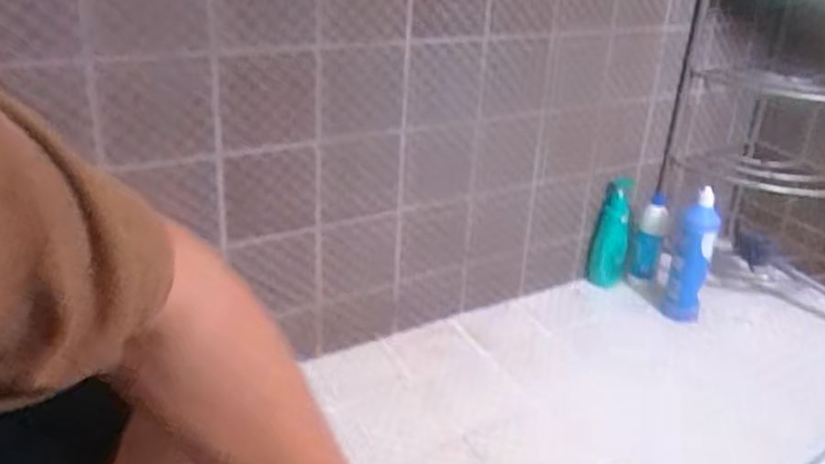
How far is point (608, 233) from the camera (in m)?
1.508
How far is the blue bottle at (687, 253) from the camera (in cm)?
144.6
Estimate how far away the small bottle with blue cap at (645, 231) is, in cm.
154.4
